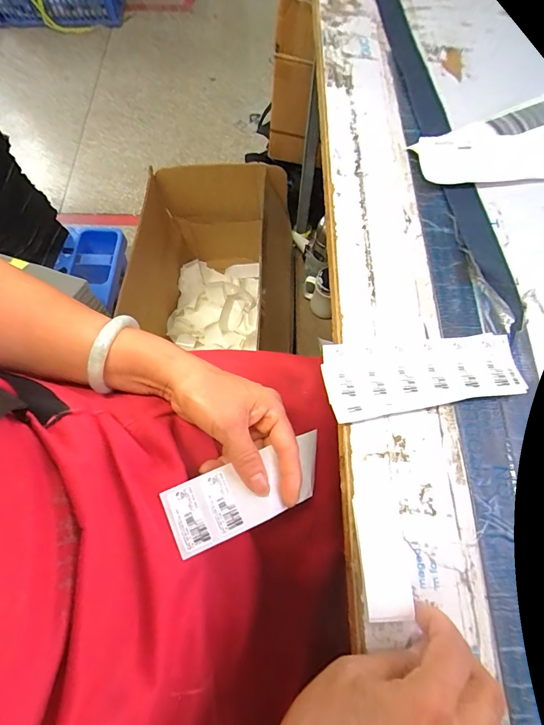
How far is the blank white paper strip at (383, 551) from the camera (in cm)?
26.5
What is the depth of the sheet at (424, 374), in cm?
31.1
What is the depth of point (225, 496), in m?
0.289
